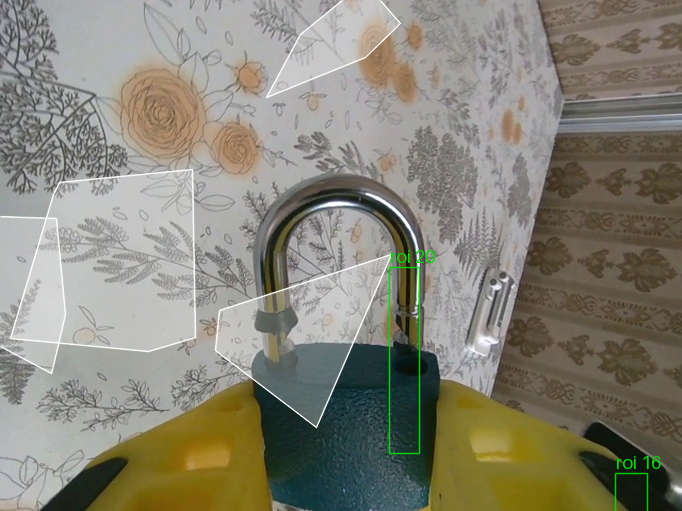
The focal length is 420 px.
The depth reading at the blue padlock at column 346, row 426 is 78 mm.
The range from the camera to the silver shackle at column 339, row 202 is 72 mm.
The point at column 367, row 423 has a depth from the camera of 78 mm.
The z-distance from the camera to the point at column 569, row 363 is 640 mm.
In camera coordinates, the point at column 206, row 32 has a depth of 198 mm.
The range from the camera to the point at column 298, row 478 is 81 mm.
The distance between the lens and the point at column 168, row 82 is 188 mm.
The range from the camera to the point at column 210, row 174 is 212 mm.
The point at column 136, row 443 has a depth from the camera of 68 mm.
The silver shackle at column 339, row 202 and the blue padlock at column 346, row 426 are 42 mm apart.
